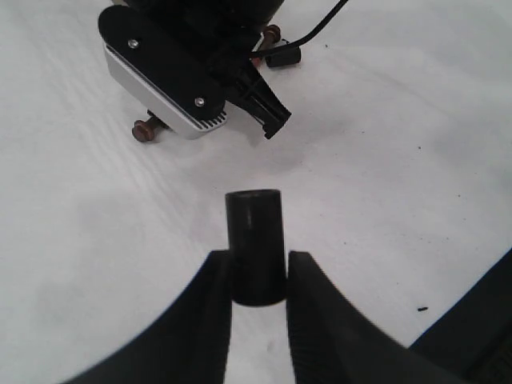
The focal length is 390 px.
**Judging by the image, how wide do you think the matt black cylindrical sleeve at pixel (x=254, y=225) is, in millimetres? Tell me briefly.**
The true width of the matt black cylindrical sleeve at pixel (x=254, y=225) is 17 mm.

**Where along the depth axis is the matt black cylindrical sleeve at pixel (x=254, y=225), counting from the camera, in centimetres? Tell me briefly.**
The matt black cylindrical sleeve at pixel (x=254, y=225) lies at roughly 11.7 cm from the camera.

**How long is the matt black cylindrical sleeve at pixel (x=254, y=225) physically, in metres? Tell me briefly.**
In real life, the matt black cylindrical sleeve at pixel (x=254, y=225) is about 0.034 m long.

